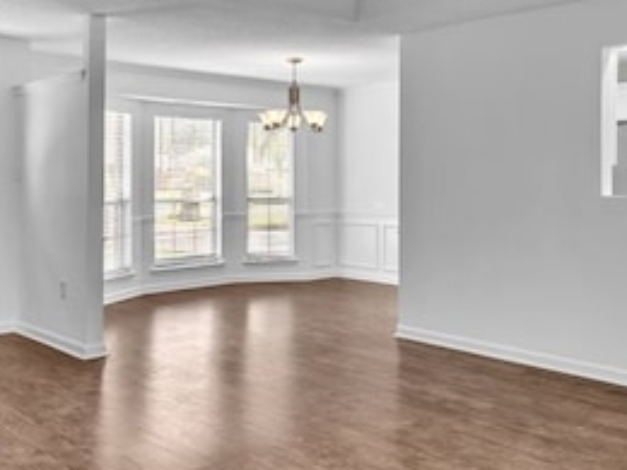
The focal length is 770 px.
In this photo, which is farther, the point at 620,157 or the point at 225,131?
the point at 225,131

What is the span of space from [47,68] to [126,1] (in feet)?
8.16

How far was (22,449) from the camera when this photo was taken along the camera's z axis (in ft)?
13.1

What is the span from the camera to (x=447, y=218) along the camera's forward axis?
19.5 ft

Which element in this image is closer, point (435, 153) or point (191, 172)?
point (435, 153)

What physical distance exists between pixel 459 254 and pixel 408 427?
2.03m

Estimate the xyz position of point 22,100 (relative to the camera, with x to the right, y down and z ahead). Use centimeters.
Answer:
(-246, -117, 665)

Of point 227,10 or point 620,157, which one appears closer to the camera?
point 227,10

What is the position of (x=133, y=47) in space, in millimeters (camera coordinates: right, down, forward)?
(-1649, -1757, 7120)

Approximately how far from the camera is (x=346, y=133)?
1030cm

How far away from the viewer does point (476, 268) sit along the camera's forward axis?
5788mm

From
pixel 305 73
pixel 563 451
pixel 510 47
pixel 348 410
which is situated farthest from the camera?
pixel 305 73

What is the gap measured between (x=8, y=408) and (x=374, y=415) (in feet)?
6.93

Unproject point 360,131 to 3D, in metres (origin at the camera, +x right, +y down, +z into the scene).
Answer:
(0.64, -1.40, 10.10)

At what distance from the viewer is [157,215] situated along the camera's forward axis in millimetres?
9044

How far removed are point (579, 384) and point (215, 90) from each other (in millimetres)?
5793

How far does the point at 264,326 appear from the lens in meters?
7.02

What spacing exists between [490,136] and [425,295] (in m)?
1.42

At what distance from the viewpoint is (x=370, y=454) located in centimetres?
381

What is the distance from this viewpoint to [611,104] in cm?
496

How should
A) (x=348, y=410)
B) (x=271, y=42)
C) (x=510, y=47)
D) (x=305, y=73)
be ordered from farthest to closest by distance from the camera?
1. (x=305, y=73)
2. (x=271, y=42)
3. (x=510, y=47)
4. (x=348, y=410)

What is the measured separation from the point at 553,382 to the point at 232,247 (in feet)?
17.7

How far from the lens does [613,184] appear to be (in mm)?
5089
